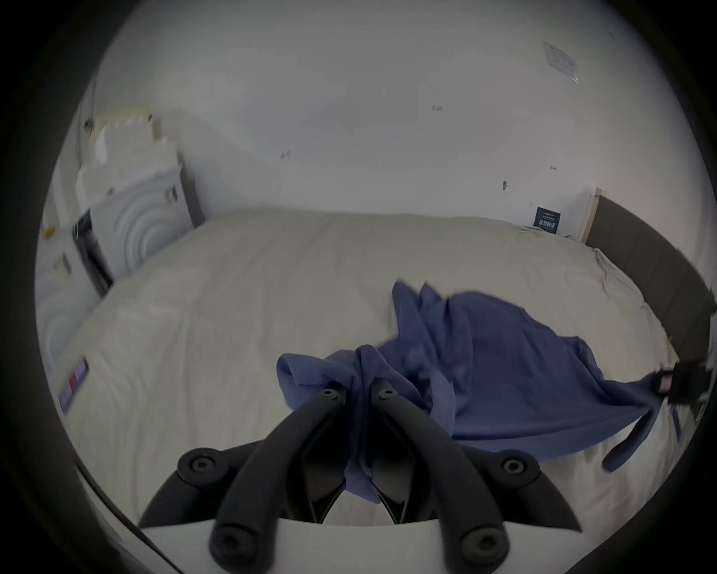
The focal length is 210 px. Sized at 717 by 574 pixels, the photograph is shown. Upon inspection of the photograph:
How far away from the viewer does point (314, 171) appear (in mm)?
819

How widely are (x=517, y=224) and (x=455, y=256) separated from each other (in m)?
0.564

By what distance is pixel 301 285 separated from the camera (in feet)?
1.359

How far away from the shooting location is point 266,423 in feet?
0.662

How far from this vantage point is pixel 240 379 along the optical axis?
9.64 inches

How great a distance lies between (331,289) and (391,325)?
14.1 cm

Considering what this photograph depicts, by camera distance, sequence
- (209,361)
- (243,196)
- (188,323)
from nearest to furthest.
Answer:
(209,361)
(188,323)
(243,196)

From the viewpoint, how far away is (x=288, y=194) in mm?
897

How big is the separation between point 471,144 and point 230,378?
1.038m

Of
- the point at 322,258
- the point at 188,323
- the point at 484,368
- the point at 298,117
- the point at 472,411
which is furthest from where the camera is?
the point at 298,117

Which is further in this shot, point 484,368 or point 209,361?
point 209,361

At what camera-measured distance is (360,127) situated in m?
0.687

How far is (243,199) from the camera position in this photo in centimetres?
92.9

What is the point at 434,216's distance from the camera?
31.18 inches

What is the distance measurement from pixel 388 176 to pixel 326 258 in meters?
0.528

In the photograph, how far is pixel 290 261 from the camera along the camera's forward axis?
19.59 inches

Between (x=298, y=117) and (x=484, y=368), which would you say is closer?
(x=484, y=368)

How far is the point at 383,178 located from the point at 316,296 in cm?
65.7

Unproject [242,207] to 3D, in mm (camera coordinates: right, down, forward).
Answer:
(-614, -423, 957)

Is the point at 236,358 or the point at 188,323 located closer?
the point at 236,358

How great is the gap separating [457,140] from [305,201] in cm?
71.6

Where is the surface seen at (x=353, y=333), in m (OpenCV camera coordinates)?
(-0.009, 0.070, 0.318)

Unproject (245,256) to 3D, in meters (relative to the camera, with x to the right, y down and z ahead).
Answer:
(-0.306, -0.085, 0.517)
